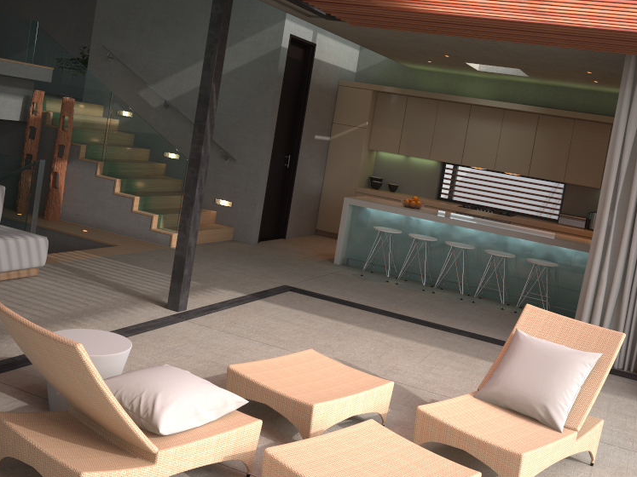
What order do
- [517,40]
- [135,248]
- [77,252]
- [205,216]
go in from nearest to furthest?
[517,40], [77,252], [135,248], [205,216]

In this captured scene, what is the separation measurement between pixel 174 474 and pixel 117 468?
0.60m

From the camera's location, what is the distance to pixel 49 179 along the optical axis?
1023 cm

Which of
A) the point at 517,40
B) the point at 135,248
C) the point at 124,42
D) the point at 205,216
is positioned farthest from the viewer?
the point at 124,42

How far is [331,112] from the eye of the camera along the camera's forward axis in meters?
12.1

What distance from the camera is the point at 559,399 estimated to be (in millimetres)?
4436

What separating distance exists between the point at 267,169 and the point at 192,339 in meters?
4.91

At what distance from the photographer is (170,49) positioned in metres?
11.0

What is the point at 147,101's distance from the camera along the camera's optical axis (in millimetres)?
11217

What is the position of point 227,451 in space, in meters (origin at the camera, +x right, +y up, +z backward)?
(-0.43, -1.01, -3.72)

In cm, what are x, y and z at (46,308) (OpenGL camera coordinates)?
(-215, -55, -615)

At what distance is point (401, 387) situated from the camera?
5586 millimetres

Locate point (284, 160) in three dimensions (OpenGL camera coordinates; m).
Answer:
(-0.51, 1.17, -11.26)

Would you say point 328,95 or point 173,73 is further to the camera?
point 328,95

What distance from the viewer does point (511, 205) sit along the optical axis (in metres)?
11.8

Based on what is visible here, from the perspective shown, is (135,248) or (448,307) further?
(135,248)

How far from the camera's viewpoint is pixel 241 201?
10.6 metres

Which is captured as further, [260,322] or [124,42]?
[124,42]

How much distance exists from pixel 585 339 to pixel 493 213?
21.6 ft

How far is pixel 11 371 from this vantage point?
15.8 ft

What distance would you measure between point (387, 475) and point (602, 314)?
168 inches

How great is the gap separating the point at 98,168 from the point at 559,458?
7321 millimetres

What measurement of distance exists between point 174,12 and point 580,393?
8496 millimetres
